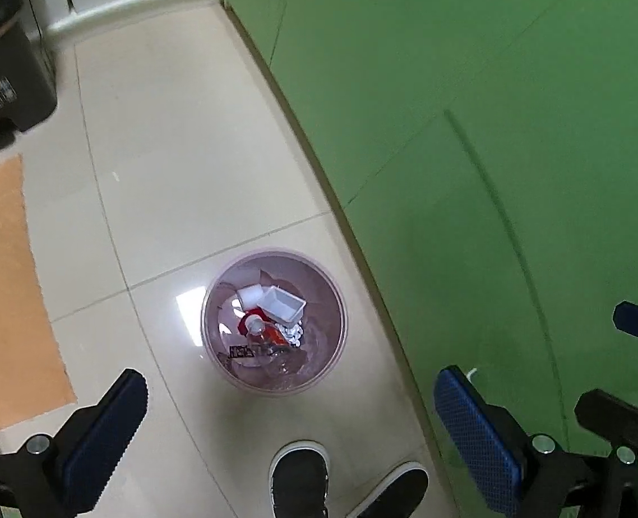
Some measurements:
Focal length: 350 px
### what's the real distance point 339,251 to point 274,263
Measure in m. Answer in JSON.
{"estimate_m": 0.237}

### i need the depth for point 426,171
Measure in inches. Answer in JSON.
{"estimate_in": 17.2}

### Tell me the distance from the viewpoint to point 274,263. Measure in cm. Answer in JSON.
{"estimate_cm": 54.1}

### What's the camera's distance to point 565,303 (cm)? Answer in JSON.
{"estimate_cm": 30.3}

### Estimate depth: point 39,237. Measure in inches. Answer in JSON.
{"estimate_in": 21.9}

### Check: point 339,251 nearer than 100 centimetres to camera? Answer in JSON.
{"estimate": true}

